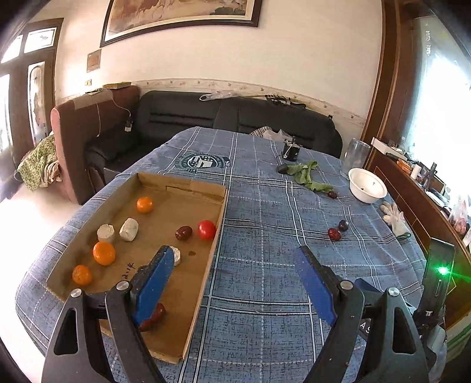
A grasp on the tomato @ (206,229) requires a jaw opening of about 2.8 cm.
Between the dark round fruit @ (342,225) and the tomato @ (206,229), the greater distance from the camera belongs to the dark round fruit.
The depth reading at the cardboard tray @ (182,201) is 34.5 cm.
